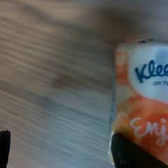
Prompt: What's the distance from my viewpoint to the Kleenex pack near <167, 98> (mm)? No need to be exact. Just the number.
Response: 92

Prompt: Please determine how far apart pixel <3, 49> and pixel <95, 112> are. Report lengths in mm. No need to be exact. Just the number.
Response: 93

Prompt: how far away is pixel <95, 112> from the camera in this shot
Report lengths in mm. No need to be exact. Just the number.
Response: 125

